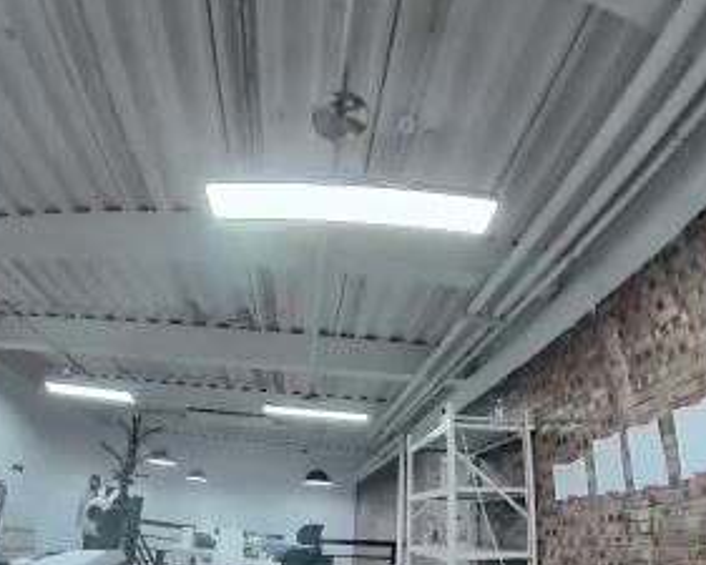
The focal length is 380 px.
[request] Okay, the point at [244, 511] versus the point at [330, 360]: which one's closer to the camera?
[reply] It's the point at [330, 360].
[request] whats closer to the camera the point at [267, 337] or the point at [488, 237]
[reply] The point at [488, 237] is in front.
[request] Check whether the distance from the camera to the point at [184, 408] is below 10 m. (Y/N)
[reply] Y
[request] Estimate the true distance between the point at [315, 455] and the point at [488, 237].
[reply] It's about 3.95 m.
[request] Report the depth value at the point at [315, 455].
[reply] About 4.97 m from the camera.
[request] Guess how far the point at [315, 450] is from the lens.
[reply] It's 5.01 m away.
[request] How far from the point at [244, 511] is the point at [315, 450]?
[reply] roughly 1.32 m
